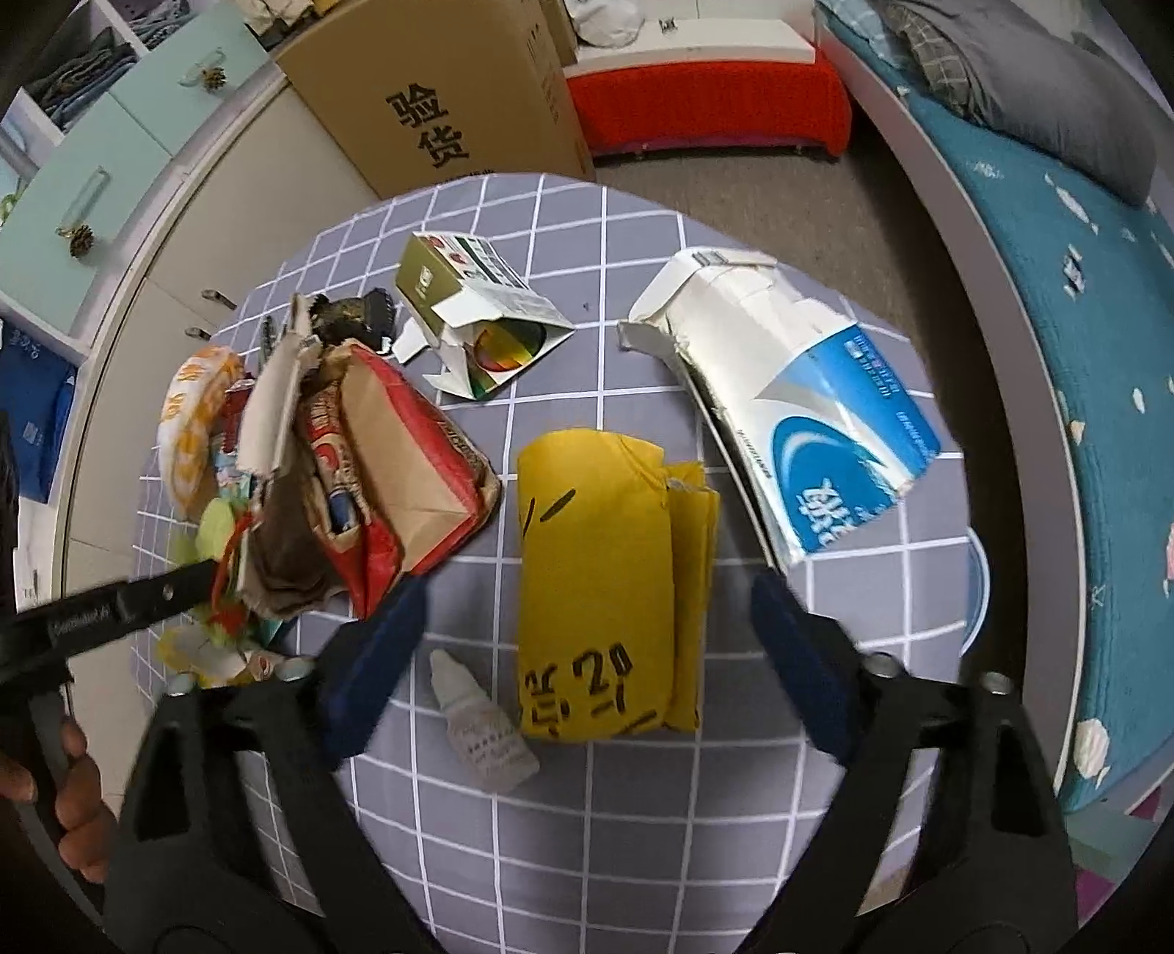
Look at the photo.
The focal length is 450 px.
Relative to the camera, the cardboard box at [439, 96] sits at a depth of 63 centimetres.
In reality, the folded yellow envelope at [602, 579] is 5 centimetres wide.
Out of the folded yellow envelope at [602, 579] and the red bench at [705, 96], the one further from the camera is the red bench.
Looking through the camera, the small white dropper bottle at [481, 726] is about 13 centimetres away.
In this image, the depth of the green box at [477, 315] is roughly 15 centimetres.
